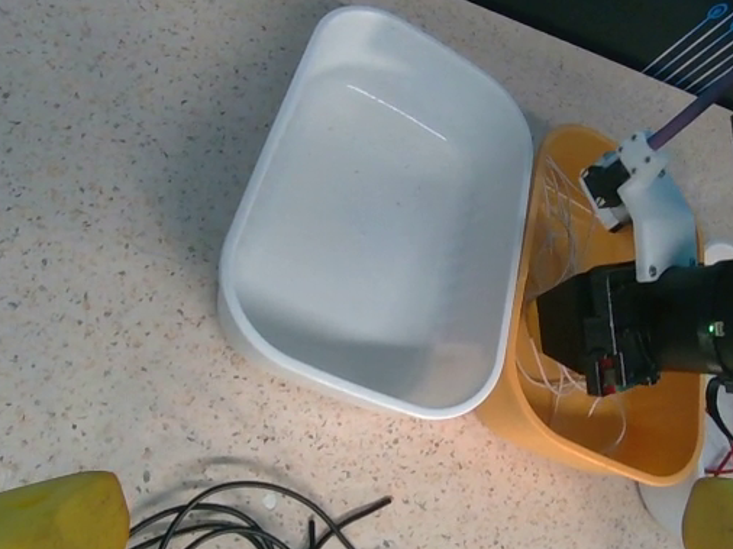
Q1. Across, is the white tray at 368,271 bigger than 2.7 inches?
A1. Yes

Q2. How far off is the white tray at 368,271 from the orange bin at 642,435 in inches?
A2. 9.0

